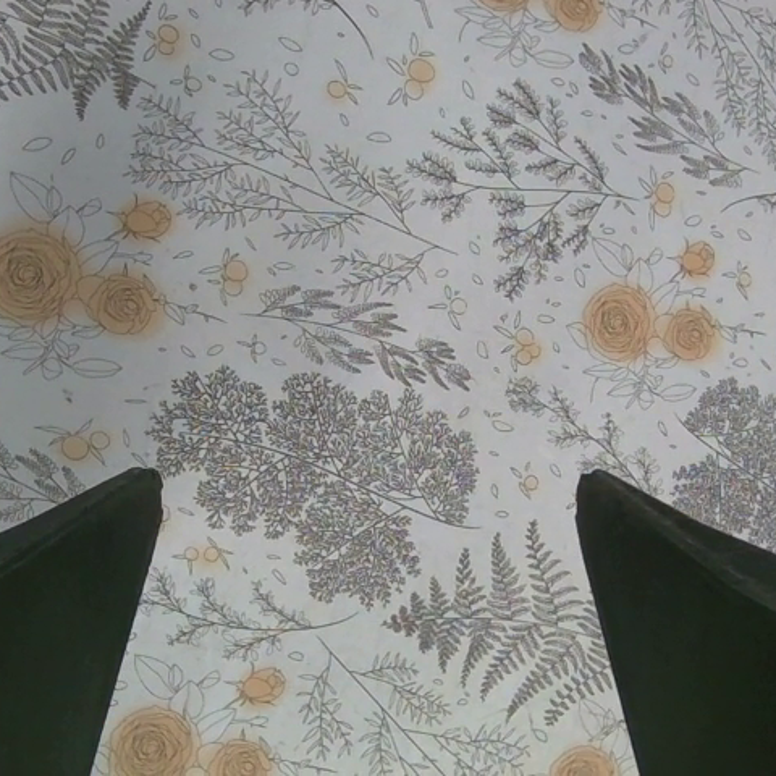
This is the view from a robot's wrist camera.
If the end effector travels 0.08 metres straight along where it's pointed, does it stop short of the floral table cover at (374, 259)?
Yep.
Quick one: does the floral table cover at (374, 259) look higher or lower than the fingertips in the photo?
Higher.
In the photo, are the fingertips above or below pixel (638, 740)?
Above.
